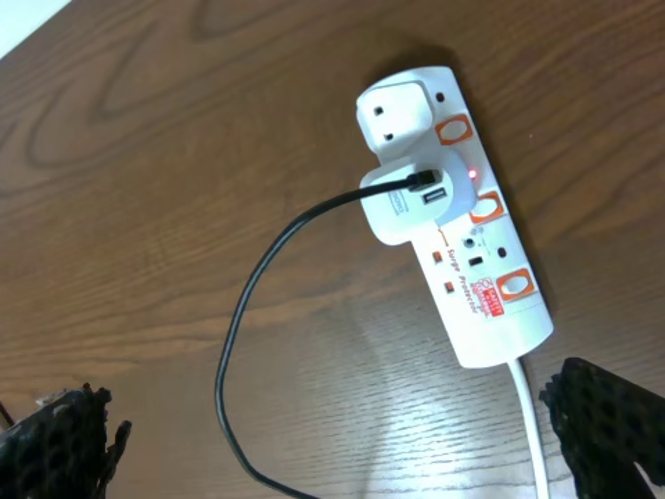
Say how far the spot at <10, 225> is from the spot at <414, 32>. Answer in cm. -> about 46.5 centimetres
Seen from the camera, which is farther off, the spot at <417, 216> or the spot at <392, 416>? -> the spot at <392, 416>
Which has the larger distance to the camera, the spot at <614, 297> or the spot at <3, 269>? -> the spot at <3, 269>
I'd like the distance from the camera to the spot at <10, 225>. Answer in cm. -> about 48.1 centimetres
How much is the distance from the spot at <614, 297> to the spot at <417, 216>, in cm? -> about 14.6 centimetres
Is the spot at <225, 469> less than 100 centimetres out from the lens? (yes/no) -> yes
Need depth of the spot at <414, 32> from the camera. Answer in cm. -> about 31.9 centimetres
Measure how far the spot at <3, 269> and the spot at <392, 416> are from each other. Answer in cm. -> about 46.0 centimetres
